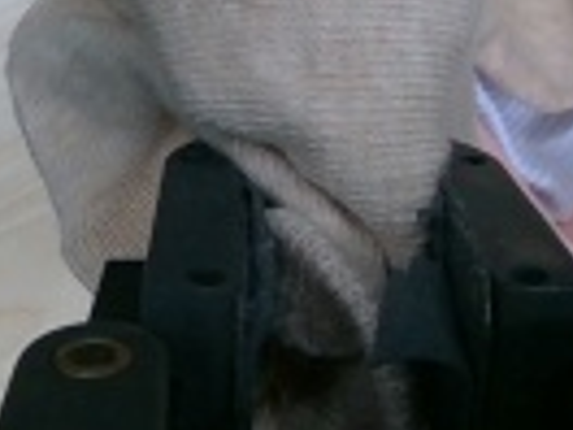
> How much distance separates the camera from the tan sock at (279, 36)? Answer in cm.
9.2
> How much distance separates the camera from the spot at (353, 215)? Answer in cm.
9.7
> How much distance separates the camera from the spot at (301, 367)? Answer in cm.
10.0
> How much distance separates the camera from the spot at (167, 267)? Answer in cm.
8.1
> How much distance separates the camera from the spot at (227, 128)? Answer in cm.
9.6
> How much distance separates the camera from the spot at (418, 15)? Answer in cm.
9.4
